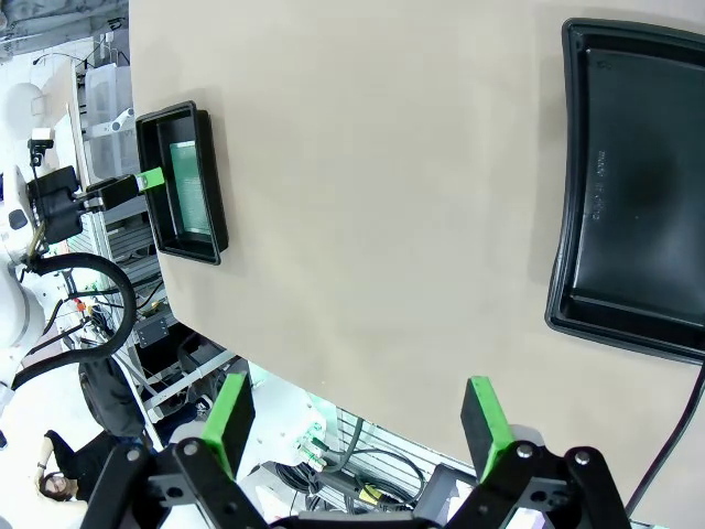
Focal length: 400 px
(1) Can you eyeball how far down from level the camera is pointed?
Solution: Around 47°.
